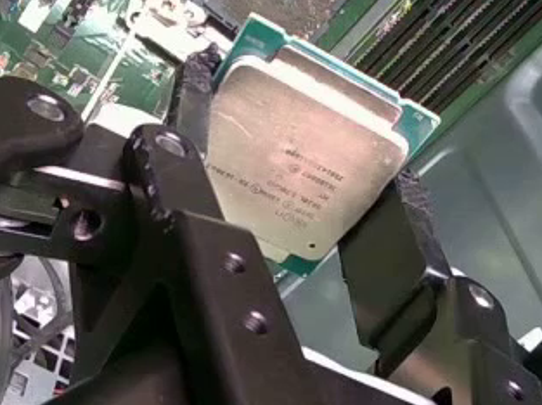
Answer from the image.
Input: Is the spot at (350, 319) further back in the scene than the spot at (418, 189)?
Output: yep
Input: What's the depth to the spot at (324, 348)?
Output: Depth: 0.264 m.
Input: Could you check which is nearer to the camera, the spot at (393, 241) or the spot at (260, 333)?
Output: It's the spot at (260, 333).
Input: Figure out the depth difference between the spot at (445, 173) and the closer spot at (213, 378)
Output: Something like 0.189 m.
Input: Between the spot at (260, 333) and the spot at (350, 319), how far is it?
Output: I'd say 0.186 m.
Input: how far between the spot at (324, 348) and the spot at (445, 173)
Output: It comes to 0.081 m.
